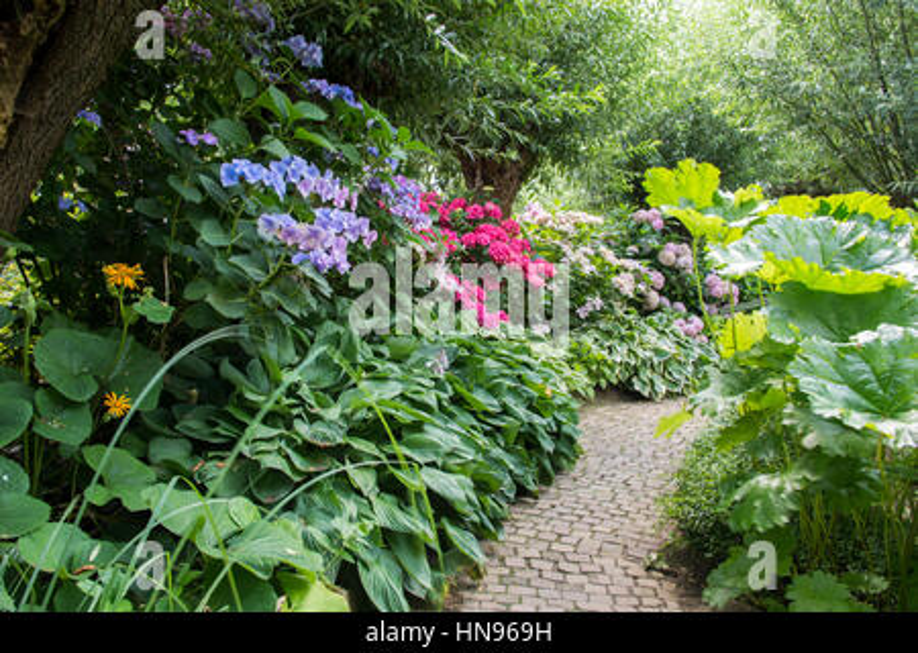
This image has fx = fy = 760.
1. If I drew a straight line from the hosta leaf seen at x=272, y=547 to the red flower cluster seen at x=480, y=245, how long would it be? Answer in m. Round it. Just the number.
2.8
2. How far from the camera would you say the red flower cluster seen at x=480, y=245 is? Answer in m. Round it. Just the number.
4.4
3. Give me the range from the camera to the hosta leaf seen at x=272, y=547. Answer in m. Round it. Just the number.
1.8
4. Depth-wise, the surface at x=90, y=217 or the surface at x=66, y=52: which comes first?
surface at x=66, y=52
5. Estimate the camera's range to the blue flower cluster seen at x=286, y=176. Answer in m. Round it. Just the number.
2.3
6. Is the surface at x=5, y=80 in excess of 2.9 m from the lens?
nope
